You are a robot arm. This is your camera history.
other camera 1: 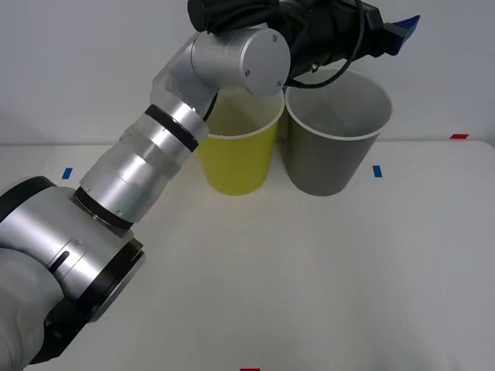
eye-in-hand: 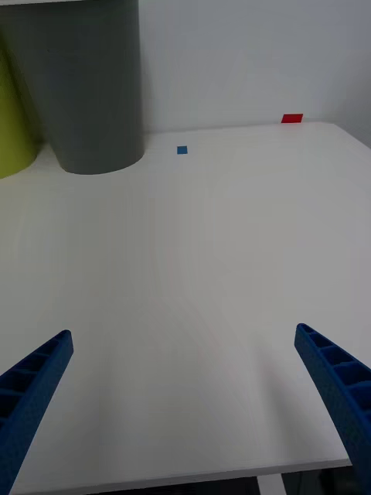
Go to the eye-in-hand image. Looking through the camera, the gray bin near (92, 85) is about 43cm away.
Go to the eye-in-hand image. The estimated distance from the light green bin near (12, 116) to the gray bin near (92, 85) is 18cm.
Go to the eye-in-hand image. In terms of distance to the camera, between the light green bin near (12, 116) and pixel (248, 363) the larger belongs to the light green bin near (12, 116).
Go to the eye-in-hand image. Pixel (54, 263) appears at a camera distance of 34cm.
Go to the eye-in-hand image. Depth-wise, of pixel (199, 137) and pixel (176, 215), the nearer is pixel (176, 215).
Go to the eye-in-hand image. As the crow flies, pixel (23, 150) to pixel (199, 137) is 33cm.
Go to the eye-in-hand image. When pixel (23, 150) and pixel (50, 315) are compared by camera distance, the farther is pixel (23, 150).
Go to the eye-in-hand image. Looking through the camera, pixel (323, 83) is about 60cm away.
